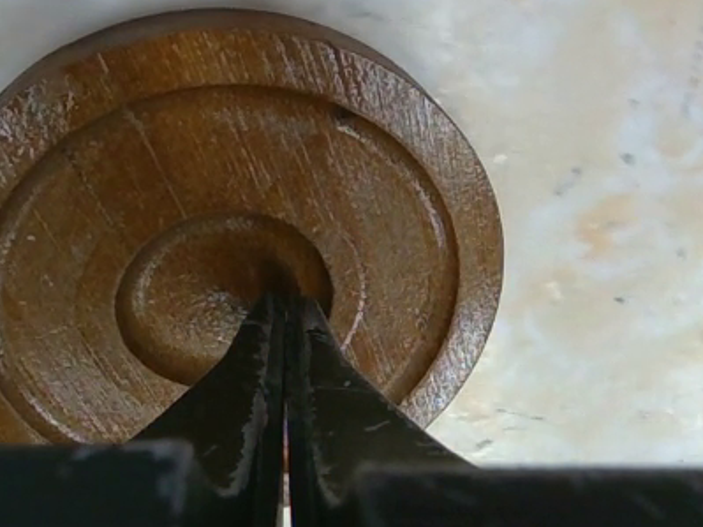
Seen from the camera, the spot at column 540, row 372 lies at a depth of 7.3 in.
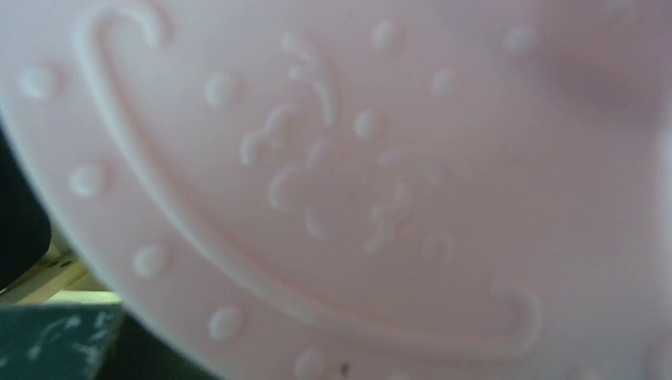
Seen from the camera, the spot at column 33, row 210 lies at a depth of 13.4 in.
